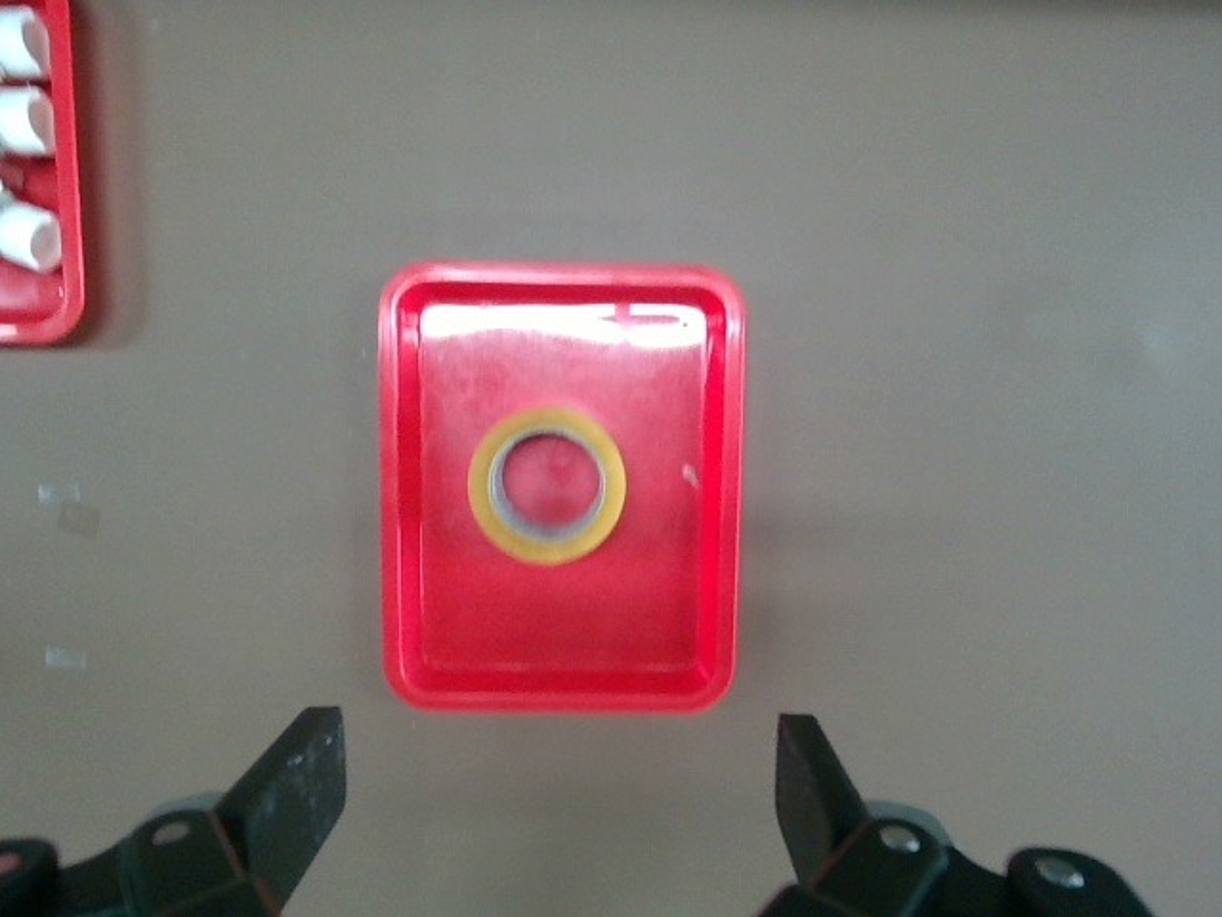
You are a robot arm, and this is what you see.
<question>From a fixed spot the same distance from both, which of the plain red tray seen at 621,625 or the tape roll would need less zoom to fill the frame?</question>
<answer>the plain red tray</answer>
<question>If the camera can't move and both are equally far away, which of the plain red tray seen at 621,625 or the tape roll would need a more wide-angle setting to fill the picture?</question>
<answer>the plain red tray</answer>
